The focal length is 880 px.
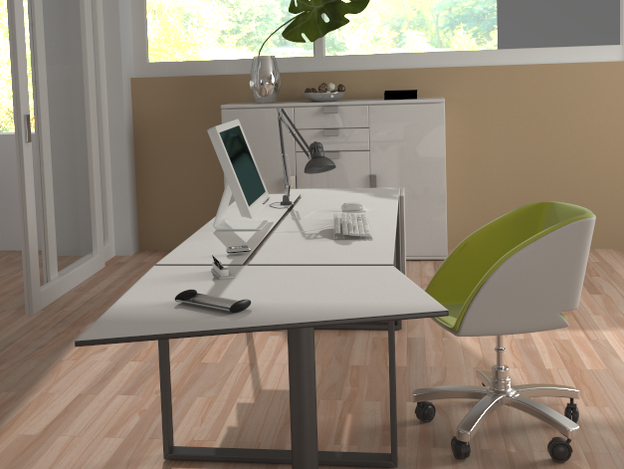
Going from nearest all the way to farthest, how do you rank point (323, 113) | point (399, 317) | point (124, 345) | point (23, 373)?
point (399, 317)
point (23, 373)
point (124, 345)
point (323, 113)

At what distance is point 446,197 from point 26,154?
2741mm

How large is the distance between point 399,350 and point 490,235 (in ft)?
3.55

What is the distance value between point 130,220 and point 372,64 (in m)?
2.11

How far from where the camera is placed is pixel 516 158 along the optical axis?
244 inches

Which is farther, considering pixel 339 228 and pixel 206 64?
pixel 206 64

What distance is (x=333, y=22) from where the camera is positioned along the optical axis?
5.88 m

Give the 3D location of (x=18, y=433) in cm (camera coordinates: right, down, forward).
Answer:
(-111, 75, 336)

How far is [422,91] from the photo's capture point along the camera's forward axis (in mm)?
6177

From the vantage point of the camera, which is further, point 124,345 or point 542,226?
point 124,345

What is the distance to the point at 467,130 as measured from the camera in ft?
20.3

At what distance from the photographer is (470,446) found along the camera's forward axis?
10.4 ft

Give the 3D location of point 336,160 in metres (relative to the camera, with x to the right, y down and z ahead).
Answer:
(0.17, -0.50, 5.96)

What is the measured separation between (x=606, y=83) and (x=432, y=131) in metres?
1.28

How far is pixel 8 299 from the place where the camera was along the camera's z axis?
531cm

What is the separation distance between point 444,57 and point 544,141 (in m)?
0.92

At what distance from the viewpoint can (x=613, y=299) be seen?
4.99m

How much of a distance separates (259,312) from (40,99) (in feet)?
10.5

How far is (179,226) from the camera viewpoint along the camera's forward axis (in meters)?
6.57

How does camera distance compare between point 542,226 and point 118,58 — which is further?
point 118,58

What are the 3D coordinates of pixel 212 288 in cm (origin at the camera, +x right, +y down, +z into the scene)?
(-30, 16, 264)

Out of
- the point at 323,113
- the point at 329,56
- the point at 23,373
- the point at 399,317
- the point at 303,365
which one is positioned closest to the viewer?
the point at 399,317

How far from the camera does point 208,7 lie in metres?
6.34
